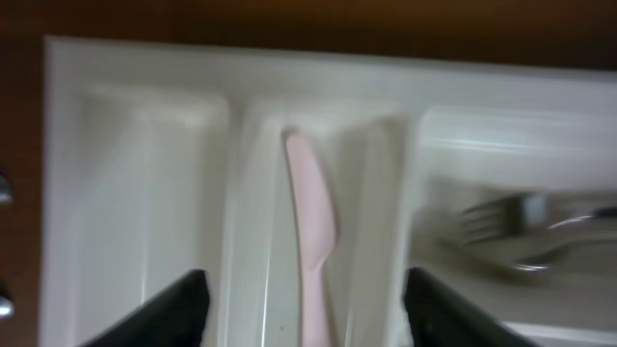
Moving straight along its axis, the tool tip reaches the level of the handle at (315, 328) after 0.06 m.
In the end effector frame, the vertical misalignment between the approach axis and the handle at (315, 328) is 0.10 m down.
The axial distance from the jaws to the pale pink plastic knife at (315, 222) is 0.09 m.
